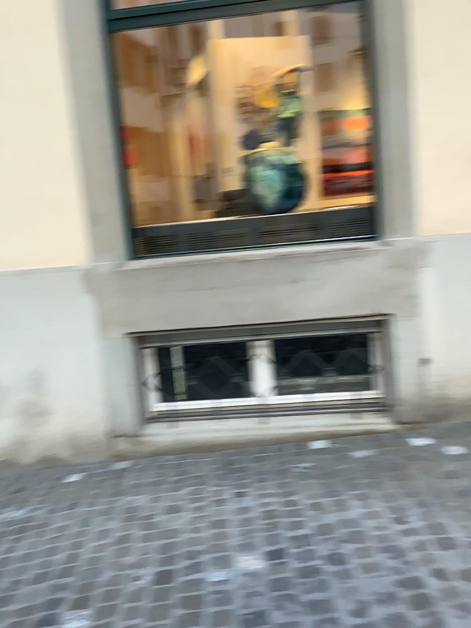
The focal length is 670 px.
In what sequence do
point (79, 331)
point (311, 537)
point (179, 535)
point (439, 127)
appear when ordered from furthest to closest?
point (79, 331)
point (439, 127)
point (179, 535)
point (311, 537)

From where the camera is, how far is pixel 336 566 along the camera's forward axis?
249cm

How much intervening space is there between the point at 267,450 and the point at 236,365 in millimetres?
589

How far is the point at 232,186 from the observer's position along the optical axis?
4082 mm

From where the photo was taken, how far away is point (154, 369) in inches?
160

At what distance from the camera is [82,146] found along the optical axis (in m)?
3.73

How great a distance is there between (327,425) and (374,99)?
184cm

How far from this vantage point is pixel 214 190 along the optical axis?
409cm

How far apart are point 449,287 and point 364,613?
2.01m

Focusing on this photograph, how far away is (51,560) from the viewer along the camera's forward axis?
9.32 feet

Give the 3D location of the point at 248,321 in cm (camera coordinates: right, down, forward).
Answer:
(8, 5, 381)

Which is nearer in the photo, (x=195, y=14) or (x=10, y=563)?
(x=10, y=563)

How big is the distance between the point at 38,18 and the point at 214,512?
9.01ft

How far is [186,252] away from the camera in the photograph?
4003mm

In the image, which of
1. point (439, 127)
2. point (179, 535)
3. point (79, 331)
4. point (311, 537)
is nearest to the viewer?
point (311, 537)

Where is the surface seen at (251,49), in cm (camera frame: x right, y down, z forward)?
(10, -162, 405)

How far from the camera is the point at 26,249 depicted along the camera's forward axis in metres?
3.79

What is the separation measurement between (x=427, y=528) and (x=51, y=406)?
7.44 ft

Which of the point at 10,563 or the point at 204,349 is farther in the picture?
the point at 204,349

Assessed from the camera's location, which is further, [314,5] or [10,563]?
[314,5]

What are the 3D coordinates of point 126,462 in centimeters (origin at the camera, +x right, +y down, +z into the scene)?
(-63, 86, 387)

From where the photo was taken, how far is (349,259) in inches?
145

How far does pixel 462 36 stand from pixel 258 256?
1577 millimetres
